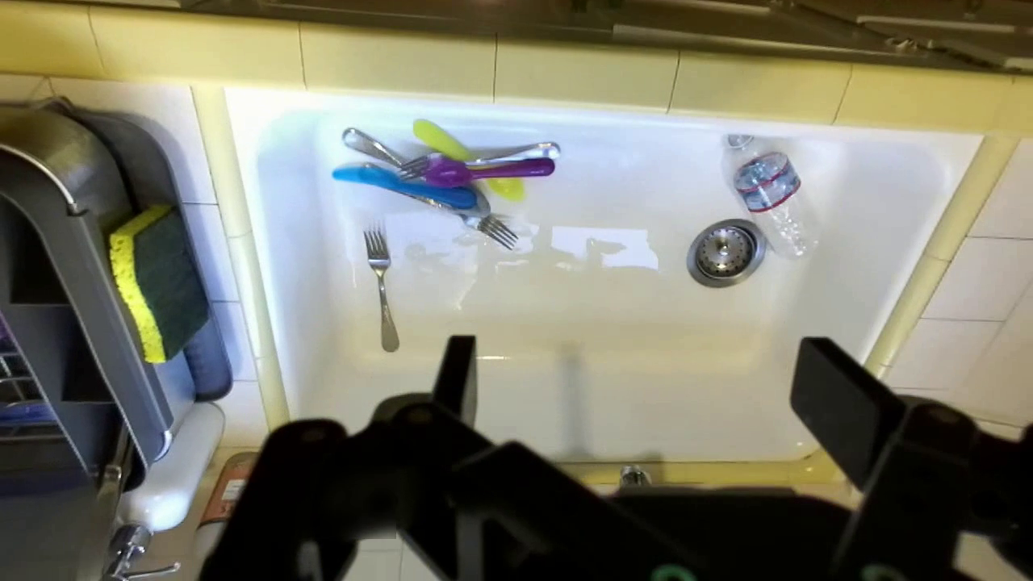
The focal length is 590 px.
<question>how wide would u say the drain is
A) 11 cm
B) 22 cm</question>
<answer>A</answer>
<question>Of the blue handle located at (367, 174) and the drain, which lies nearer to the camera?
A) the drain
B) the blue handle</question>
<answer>B</answer>
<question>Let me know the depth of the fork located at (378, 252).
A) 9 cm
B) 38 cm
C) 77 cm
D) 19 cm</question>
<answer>C</answer>
